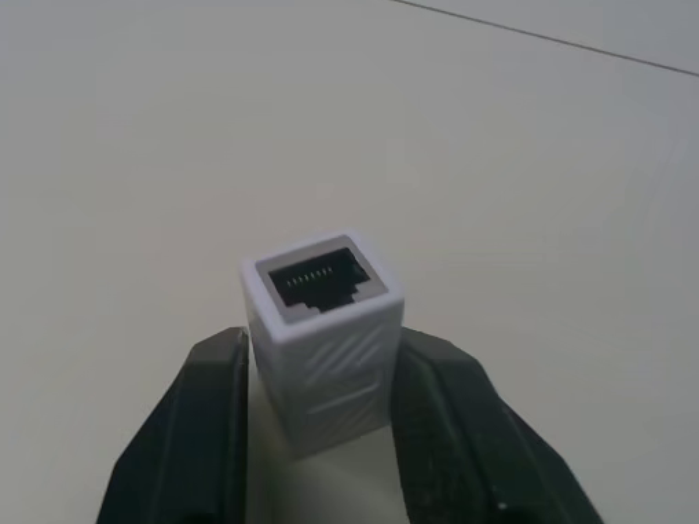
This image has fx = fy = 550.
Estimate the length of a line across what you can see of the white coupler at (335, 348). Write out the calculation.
True span ≈ 3.4 cm
Opposite edges: (304, 246), (361, 434)
Span in the image = √((361 − 304)² + (434 − 246)²) = 196 px
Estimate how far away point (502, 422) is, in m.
0.067
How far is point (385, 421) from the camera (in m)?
0.091
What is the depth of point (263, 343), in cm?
8.6
